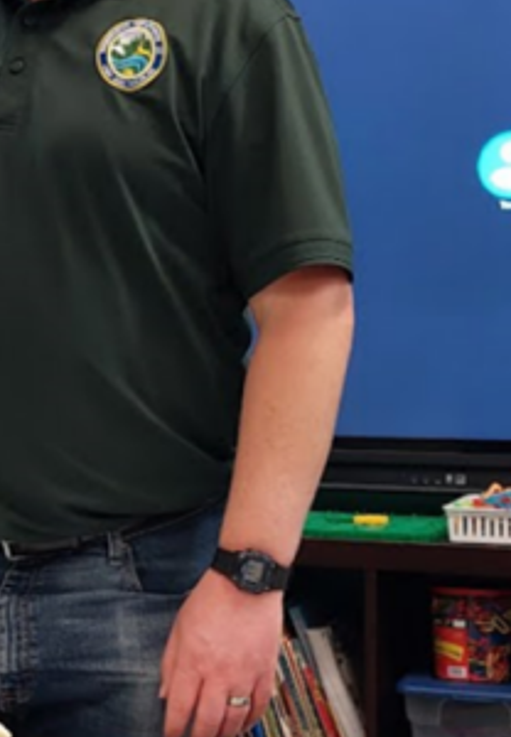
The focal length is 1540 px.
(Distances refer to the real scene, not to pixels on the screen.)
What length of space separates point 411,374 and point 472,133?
41cm

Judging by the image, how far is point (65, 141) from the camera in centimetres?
118

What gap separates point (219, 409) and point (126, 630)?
19 centimetres

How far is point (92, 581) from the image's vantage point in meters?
1.18

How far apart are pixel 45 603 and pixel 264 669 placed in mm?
193

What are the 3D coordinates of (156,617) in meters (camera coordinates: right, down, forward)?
(-0.08, 0.19, 1.19)

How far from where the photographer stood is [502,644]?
95.6 inches

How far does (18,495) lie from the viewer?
1181mm

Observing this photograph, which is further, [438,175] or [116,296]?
[438,175]

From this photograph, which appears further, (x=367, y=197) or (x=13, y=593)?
(x=367, y=197)

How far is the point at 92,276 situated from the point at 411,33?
153cm

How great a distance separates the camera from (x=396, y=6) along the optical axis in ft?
8.48

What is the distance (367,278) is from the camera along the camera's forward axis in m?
2.63

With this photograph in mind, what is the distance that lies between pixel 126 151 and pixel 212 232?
96 millimetres

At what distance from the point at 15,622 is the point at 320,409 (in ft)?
0.93

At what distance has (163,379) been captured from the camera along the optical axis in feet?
3.94

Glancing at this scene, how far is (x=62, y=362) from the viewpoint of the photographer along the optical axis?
1179mm

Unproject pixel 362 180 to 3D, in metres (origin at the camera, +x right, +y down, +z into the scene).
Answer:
(0.18, -0.32, 2.62)

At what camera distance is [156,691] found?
1172 mm

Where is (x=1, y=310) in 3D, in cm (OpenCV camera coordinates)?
(-20, -4, 119)

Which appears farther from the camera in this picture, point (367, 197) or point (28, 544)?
point (367, 197)
